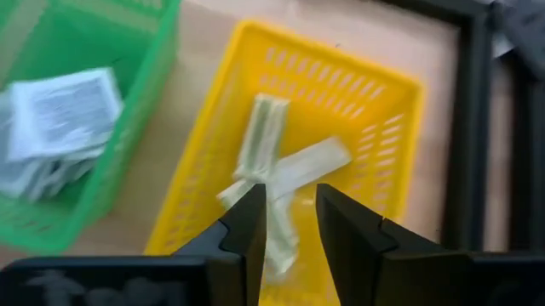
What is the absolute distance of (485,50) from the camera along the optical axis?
216mm

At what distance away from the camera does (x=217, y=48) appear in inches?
8.11

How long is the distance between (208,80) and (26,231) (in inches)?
5.24

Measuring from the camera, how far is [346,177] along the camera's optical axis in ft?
0.645

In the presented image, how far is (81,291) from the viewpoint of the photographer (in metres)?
0.036

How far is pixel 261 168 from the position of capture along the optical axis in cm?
18.4

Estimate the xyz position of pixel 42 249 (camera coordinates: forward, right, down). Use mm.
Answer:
(116, -96, 41)

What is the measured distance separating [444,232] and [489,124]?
86 millimetres

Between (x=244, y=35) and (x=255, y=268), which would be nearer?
(x=255, y=268)

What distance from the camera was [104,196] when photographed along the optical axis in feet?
0.477

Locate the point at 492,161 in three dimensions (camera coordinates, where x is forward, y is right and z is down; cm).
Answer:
(21.7, 17.6, 0.8)

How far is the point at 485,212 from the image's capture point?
0.191m

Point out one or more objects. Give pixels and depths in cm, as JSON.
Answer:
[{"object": "yellow bin", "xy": [375, 77], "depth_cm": 16.2}]

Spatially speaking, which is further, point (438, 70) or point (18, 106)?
point (438, 70)

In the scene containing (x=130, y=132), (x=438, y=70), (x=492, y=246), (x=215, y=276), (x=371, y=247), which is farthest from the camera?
(x=438, y=70)

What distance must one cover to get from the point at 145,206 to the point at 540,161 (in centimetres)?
28.4

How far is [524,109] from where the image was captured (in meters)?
0.218

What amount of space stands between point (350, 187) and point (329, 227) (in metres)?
0.103
